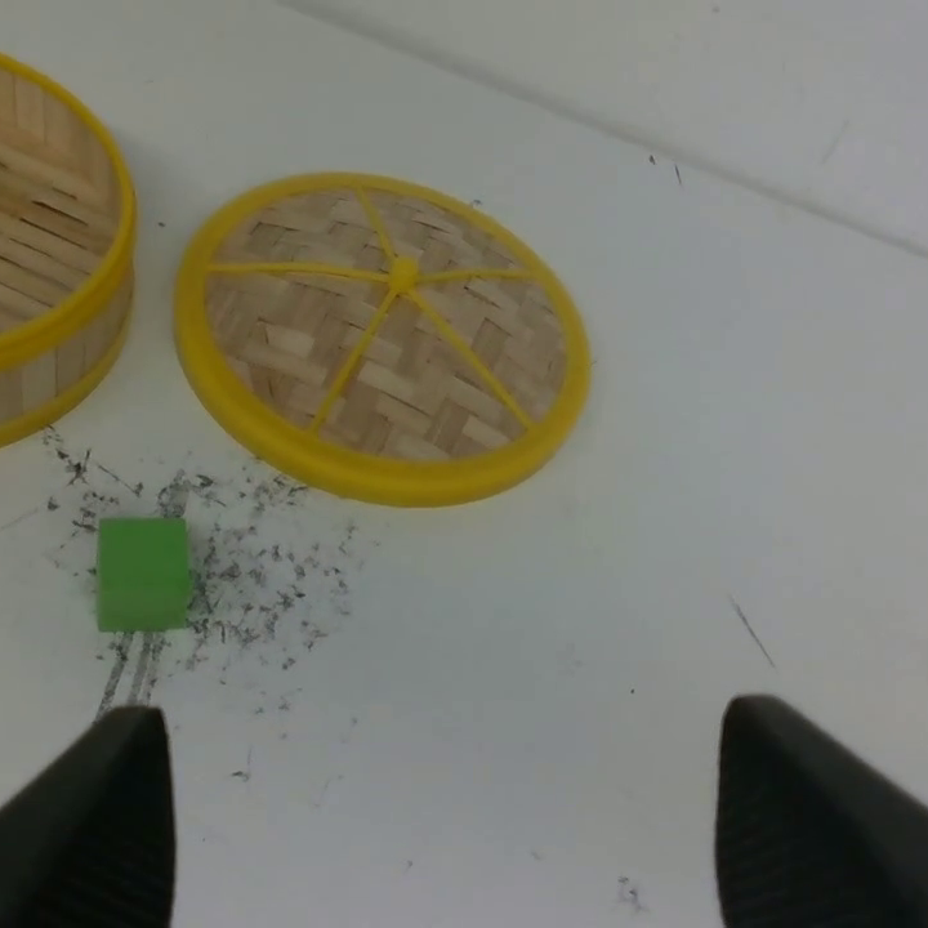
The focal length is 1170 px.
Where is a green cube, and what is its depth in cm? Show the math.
Position in the image: (143, 558)
Opposite edges: (144, 518), (144, 630)
Apparent size = 630 − 518 = 112 px
Physical size ≈ 4.6 cm
Depth = focal length × physical size / apparent size = 1170 × 4.6 / 112 = 48.1 cm
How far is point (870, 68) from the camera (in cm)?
70.8
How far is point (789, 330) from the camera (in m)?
0.70
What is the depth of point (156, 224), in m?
0.63
